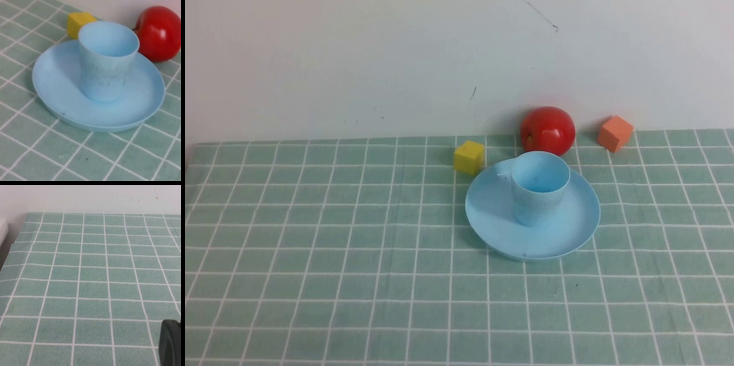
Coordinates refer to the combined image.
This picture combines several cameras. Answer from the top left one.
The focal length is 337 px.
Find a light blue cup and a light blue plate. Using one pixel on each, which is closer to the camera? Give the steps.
Light blue cup: pixel (106, 59), depth ≈ 40.4 cm
Light blue plate: pixel (57, 84), depth ≈ 48.3 cm
Depths: 40.4 < 48.3
Closer to the camera: light blue cup
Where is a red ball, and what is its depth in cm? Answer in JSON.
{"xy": [160, 33], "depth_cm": 50.6}
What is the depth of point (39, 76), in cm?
47.8
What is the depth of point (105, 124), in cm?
44.6
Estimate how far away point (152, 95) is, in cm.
48.9
